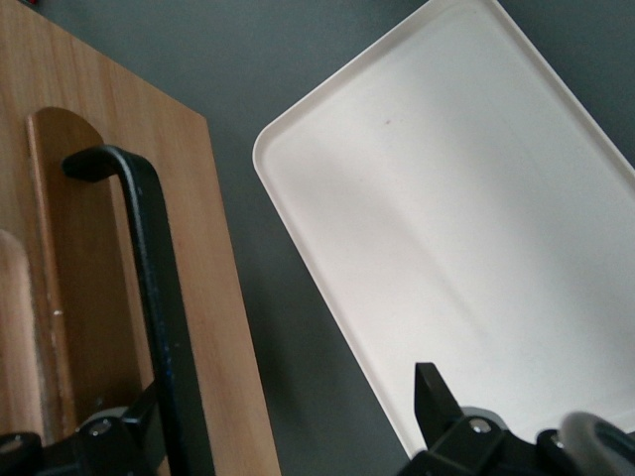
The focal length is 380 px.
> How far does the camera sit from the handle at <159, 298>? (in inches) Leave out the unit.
4.6
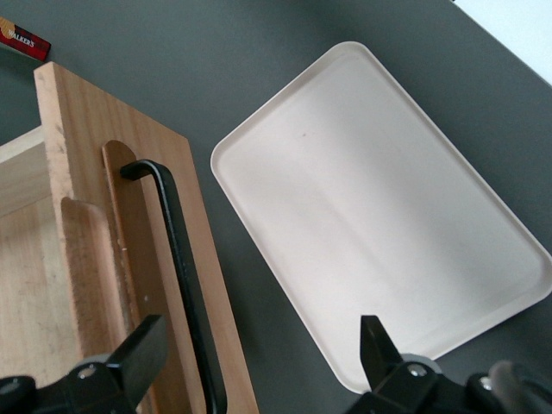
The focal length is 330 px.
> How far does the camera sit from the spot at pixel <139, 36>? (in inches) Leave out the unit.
22.0
